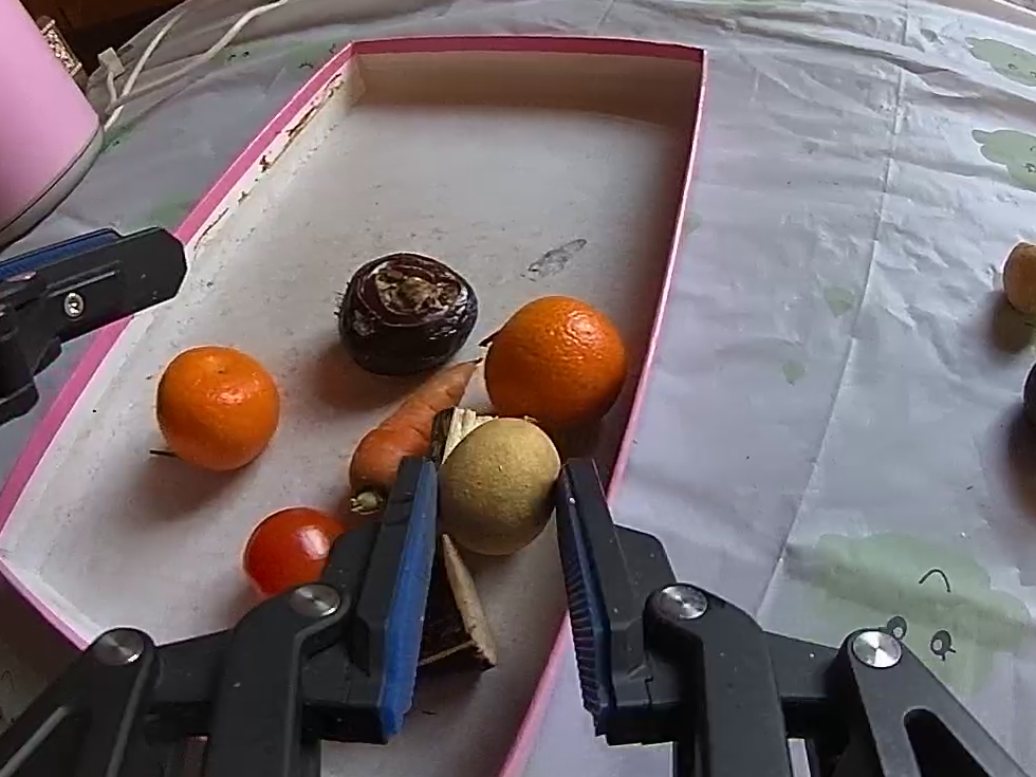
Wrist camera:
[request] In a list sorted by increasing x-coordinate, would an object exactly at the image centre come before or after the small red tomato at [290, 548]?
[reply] after
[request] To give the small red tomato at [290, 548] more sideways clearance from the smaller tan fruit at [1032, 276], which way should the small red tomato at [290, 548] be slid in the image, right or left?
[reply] left
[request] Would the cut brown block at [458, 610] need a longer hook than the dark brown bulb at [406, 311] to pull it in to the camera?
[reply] no
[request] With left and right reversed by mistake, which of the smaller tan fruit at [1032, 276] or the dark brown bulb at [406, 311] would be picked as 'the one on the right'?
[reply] the dark brown bulb
